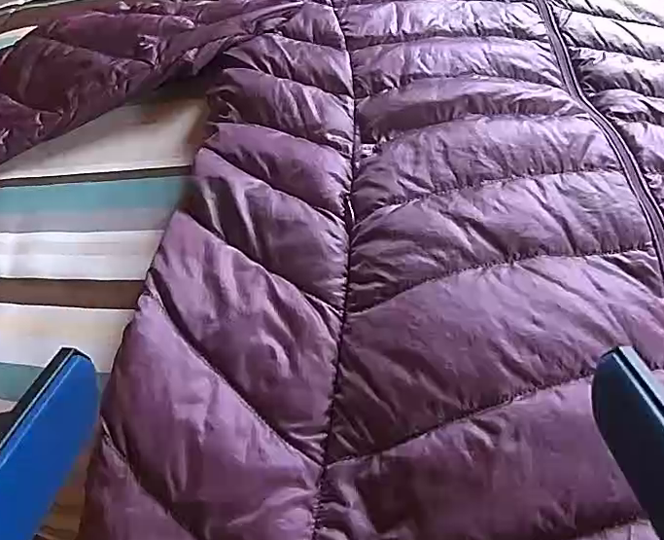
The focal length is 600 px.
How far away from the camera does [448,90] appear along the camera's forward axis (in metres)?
0.31

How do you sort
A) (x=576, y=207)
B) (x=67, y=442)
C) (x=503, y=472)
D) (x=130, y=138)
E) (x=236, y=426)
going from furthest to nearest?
1. (x=130, y=138)
2. (x=576, y=207)
3. (x=236, y=426)
4. (x=503, y=472)
5. (x=67, y=442)

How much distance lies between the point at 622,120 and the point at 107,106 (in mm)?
315

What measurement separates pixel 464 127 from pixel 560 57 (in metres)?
0.13

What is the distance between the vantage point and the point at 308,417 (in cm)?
21.1

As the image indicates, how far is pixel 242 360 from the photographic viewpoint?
0.732 ft

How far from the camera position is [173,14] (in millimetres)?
381

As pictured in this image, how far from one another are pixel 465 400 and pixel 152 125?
0.26 m

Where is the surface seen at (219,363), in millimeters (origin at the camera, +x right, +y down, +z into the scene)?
(-43, 36, 224)

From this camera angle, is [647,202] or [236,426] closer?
[236,426]

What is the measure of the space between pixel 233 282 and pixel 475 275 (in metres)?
0.10

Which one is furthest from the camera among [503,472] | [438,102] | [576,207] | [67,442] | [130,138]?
[130,138]

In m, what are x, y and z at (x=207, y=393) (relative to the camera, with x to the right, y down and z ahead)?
(-0.046, 0.047, 0.216)

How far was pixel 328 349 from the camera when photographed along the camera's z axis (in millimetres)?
224

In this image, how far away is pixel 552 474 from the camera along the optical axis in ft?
0.59

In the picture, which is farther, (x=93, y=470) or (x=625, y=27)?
(x=625, y=27)

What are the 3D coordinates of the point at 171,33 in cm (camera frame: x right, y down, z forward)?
(-10.9, -15.5, 36.5)

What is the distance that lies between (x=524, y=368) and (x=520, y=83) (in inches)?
7.55

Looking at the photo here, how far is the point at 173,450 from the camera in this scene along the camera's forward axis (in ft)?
0.67

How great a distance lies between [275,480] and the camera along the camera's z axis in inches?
7.76

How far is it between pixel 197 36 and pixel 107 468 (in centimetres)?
27.3

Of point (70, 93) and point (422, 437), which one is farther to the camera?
point (70, 93)

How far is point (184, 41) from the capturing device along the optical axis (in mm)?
355
